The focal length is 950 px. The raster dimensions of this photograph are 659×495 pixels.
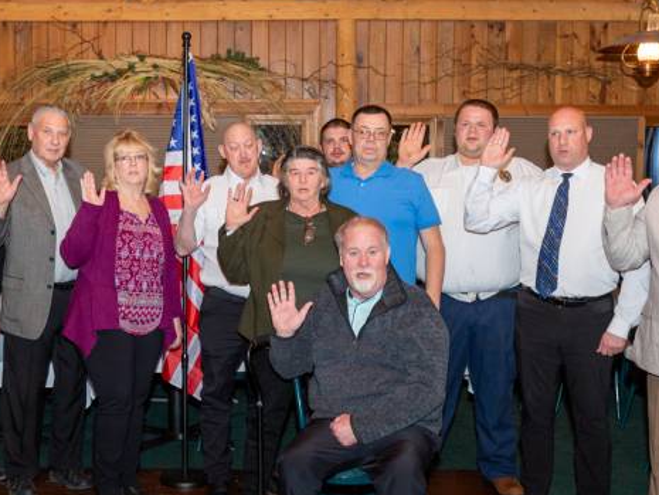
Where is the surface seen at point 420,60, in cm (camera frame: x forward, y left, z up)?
(845, -78, 162)

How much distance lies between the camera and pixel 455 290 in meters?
4.23

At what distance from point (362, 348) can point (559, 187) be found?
4.00 feet

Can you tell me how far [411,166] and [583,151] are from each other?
3.38 feet

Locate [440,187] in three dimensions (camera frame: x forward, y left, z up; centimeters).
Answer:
(440, -50, 27)

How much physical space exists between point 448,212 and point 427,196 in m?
0.35

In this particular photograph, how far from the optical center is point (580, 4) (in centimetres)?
849

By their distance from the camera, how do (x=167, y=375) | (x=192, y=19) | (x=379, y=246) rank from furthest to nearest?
(x=192, y=19)
(x=167, y=375)
(x=379, y=246)

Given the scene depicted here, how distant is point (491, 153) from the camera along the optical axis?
149 inches

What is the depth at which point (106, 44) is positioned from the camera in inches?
326

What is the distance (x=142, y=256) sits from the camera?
381 cm

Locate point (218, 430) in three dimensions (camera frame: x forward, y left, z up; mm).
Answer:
(4091, 481, -797)

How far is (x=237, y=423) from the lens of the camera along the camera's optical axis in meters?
5.90

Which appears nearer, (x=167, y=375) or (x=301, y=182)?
(x=301, y=182)

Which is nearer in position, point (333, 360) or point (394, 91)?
point (333, 360)

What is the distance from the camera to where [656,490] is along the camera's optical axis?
142 inches

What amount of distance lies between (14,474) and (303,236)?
1721mm

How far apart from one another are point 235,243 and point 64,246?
2.27 ft

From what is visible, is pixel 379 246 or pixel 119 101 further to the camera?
pixel 119 101

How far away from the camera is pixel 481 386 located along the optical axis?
4268 millimetres

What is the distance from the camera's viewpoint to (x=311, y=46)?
8.40m

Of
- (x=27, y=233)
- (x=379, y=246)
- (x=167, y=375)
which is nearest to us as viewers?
(x=379, y=246)

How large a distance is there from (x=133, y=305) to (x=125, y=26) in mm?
5109
